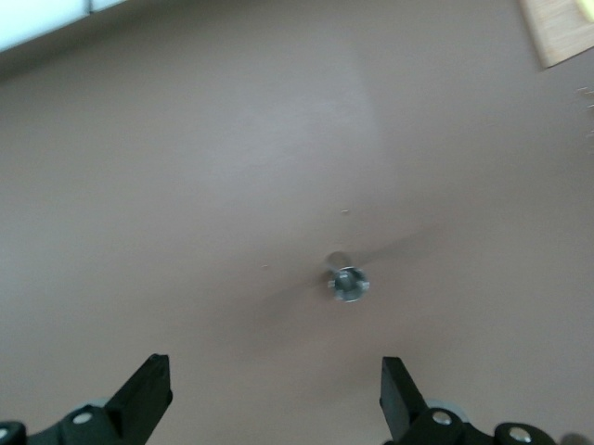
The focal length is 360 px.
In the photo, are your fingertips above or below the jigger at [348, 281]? below
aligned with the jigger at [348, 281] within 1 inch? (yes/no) no
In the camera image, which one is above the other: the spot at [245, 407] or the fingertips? the fingertips
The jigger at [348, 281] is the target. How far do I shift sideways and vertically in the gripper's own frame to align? right by 3.0 inches, down by 1.7 inches
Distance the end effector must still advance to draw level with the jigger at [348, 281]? around 13.2 inches
